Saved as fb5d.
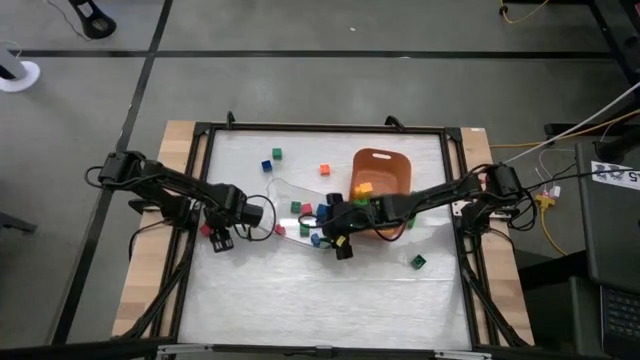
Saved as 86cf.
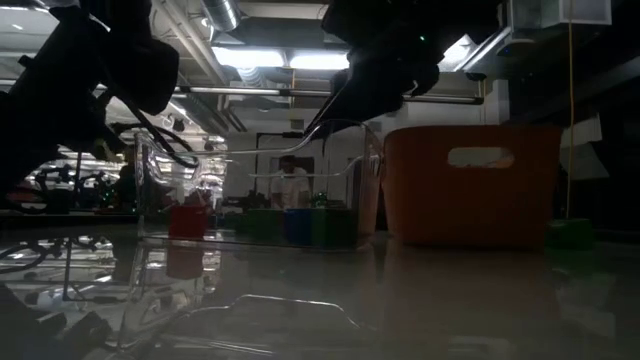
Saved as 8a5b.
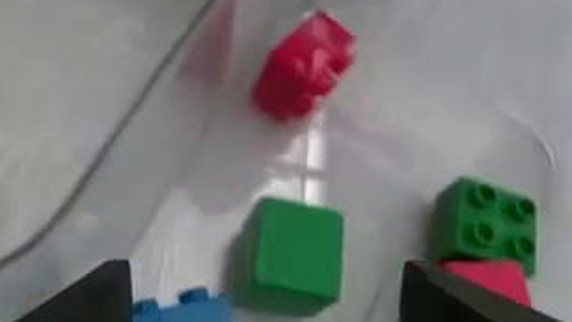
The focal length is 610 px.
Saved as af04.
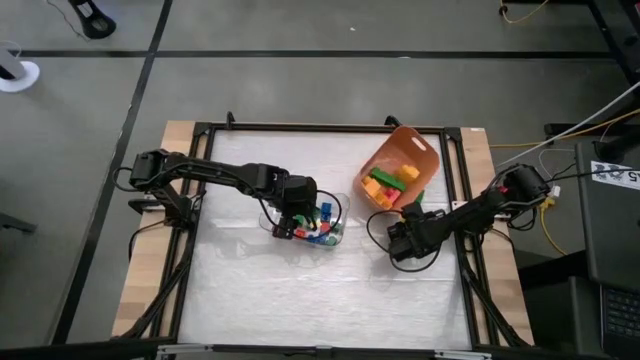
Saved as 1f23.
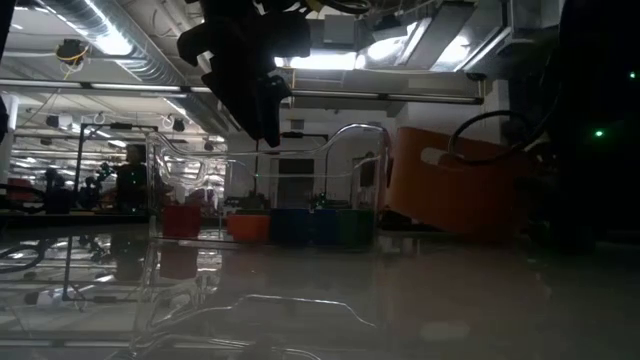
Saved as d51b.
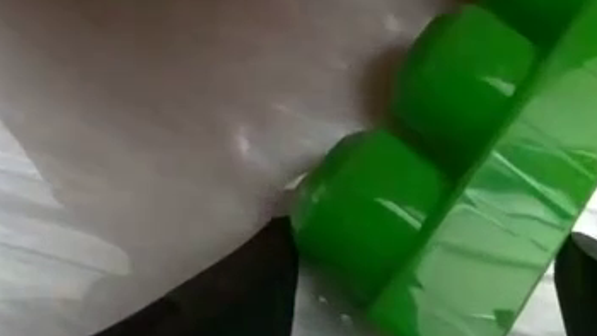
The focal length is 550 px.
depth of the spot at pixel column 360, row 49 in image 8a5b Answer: 28.9cm
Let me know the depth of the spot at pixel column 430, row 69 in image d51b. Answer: 9.5cm
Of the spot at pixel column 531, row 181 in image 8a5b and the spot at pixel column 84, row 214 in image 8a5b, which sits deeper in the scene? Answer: the spot at pixel column 531, row 181 in image 8a5b
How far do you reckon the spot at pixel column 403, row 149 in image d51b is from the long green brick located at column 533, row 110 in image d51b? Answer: 2.3cm
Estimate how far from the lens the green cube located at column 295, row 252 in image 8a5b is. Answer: 20.7cm
